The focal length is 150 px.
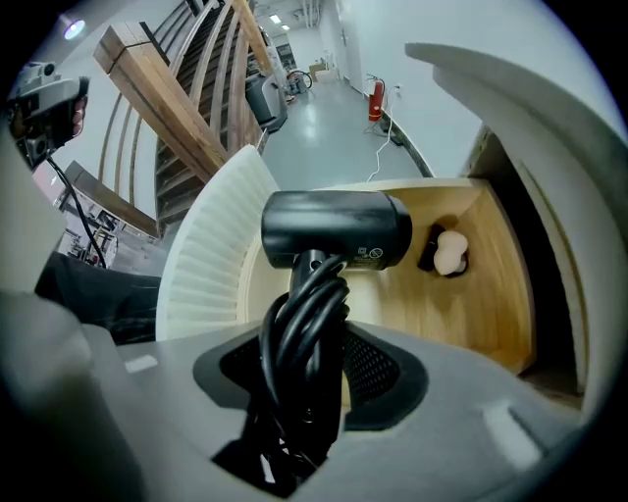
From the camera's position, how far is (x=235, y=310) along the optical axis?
0.14 meters

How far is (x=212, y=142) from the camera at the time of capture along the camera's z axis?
0.58 meters

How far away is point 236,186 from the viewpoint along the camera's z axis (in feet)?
0.43

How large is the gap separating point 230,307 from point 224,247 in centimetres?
6.1

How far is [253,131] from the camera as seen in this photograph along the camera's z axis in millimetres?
1228

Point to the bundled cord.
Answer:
(299,324)

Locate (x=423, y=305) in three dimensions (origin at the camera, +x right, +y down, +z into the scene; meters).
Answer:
(0.157, 0.079, 0.170)

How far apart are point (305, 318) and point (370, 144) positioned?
145.1cm

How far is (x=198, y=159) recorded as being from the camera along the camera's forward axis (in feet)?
1.85

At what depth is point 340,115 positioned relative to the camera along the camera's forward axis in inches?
54.66

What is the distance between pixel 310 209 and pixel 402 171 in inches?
44.60

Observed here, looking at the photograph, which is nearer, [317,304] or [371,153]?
[317,304]

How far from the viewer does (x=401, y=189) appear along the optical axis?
0.14 meters

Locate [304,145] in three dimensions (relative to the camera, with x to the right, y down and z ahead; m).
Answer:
(-0.055, -0.982, 1.251)

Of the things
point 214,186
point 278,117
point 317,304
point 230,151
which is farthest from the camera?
point 278,117

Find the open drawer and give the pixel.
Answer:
[471,314]

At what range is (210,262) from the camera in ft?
0.39

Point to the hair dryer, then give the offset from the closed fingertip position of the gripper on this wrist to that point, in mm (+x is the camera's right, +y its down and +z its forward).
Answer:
(334, 228), offset (25, -68, 7)

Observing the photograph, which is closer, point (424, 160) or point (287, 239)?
point (287, 239)

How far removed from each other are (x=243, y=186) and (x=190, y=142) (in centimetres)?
71.1
